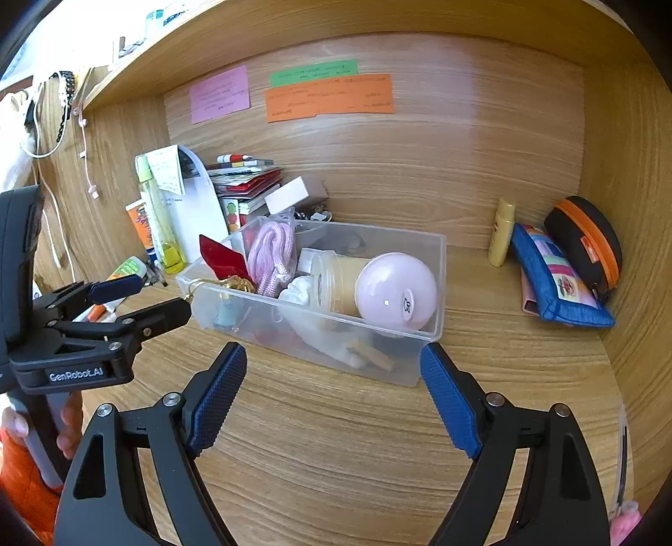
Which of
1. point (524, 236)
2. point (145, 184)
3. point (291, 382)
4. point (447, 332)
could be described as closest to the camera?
point (291, 382)

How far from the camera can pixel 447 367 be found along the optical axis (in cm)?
8.9

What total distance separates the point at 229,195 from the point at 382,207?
0.783 ft

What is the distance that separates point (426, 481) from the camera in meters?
0.134

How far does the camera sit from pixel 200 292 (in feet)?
0.773

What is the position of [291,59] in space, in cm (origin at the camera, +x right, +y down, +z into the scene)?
(-6.3, -34.4, 29.5)

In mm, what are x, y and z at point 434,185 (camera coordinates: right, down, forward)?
(155, -143, 355)

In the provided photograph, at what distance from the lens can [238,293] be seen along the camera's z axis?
213 mm

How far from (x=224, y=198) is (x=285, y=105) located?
0.182 metres

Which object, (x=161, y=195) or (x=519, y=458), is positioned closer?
(x=519, y=458)

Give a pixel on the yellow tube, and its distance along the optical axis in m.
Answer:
(501, 233), 0.306 m

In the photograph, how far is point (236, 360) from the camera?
0.099 metres

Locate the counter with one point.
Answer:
(336, 453)

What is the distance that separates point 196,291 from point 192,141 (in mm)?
386

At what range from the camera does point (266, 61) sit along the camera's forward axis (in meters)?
0.304

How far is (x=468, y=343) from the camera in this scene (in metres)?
0.235

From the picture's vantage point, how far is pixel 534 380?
0.180 meters

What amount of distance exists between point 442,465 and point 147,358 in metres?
0.324

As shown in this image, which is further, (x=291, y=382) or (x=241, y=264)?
(x=241, y=264)
